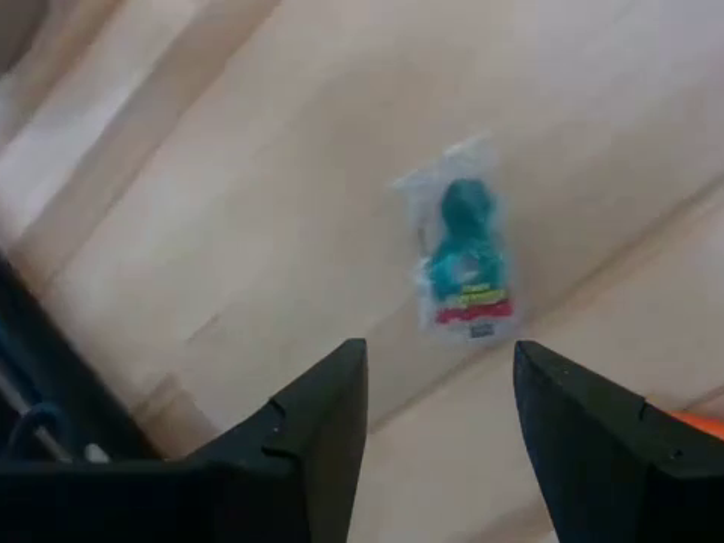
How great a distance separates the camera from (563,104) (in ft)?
0.505

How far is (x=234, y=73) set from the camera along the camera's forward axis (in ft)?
0.619

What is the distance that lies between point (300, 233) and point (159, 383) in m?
0.101

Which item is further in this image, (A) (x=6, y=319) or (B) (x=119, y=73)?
(A) (x=6, y=319)

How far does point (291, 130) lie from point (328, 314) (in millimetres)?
71

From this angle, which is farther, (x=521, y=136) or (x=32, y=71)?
(x=32, y=71)

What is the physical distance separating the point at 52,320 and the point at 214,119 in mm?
130

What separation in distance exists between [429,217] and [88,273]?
159 mm

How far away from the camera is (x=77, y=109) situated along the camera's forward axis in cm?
21.5

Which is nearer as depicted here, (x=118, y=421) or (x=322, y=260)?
(x=322, y=260)

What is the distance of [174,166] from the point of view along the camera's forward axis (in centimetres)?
20.5

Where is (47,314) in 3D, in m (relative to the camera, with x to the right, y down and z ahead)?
(-0.149, 0.020, 0.242)

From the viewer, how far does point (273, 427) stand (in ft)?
0.220

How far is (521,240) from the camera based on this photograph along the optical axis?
0.543 feet

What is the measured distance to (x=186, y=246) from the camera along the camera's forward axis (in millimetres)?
210

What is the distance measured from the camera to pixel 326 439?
0.068 meters

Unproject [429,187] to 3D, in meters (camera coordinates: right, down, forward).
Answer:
(0.024, -0.030, 0.172)

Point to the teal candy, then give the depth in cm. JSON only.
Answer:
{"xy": [462, 258], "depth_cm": 16.6}
